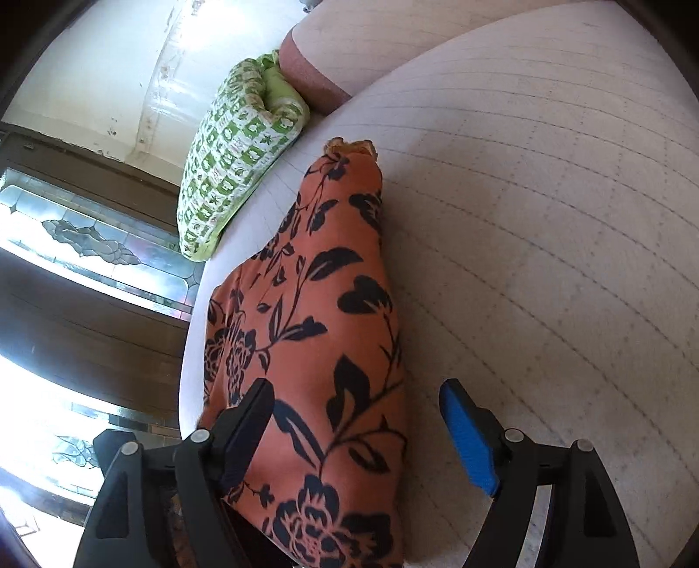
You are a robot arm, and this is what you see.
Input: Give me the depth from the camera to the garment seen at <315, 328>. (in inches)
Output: 5.1 in
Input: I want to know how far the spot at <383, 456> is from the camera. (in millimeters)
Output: 103 mm
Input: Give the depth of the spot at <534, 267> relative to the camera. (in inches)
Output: 4.4 in
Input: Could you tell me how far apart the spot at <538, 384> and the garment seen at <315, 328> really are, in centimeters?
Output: 10.9 cm
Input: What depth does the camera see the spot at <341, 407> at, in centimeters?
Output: 11.0 cm
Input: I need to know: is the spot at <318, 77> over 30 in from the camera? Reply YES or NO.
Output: NO
